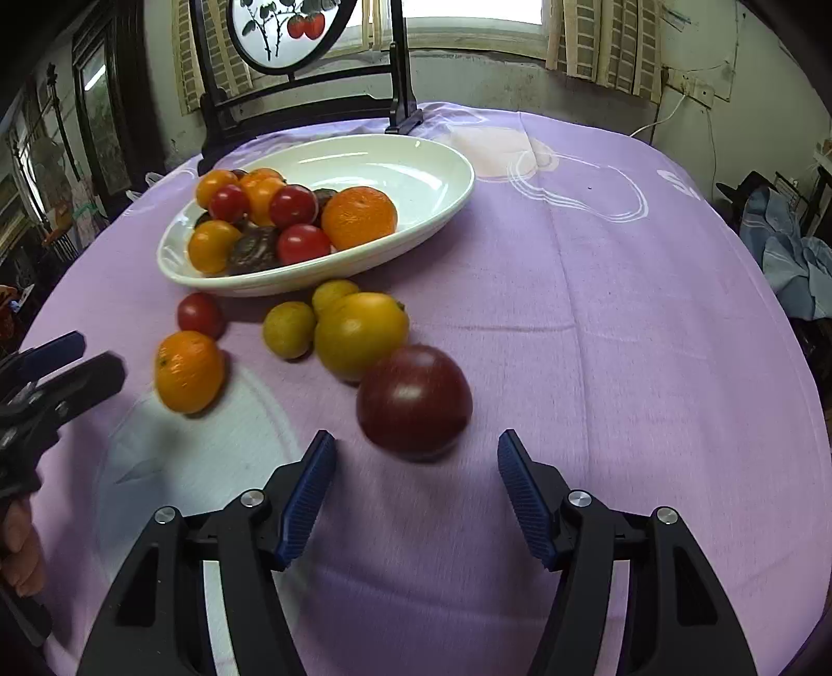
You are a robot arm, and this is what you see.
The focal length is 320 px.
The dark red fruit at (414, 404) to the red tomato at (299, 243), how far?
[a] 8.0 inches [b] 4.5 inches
b

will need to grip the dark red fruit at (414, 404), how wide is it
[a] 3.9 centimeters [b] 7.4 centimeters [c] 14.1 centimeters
a

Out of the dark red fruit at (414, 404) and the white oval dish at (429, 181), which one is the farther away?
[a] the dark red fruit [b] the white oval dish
b

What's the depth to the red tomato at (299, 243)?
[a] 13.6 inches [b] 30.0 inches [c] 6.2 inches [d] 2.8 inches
c

